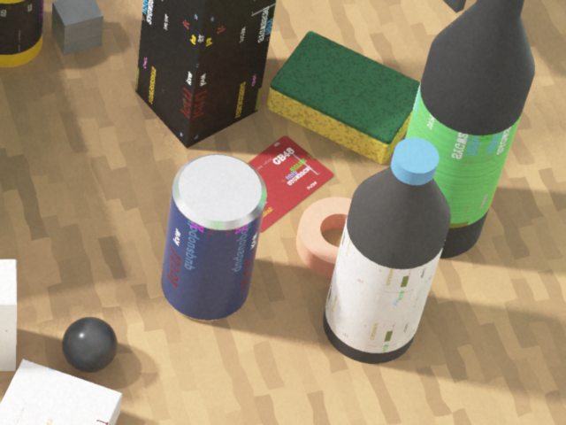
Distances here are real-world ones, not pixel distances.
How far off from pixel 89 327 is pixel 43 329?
5.6 centimetres

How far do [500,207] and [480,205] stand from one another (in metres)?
0.08

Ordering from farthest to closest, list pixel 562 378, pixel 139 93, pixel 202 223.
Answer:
pixel 139 93 → pixel 562 378 → pixel 202 223

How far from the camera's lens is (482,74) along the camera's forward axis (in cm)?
132.5

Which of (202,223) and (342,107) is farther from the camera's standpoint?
(342,107)

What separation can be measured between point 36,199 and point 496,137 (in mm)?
356

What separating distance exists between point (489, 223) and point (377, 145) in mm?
107

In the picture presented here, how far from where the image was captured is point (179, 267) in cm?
137.9

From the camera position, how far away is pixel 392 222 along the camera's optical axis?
4.258 ft

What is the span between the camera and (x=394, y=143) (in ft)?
5.02

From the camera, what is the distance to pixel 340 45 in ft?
5.12

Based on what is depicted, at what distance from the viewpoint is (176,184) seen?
4.405 ft

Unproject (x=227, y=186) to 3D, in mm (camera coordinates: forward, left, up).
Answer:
(1345, 39, 18)

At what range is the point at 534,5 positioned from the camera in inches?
65.27

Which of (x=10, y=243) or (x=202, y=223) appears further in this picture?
(x=10, y=243)

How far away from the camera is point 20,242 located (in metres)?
1.45

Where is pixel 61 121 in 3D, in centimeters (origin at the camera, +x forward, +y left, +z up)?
(151.9, 17.4, 7.1)
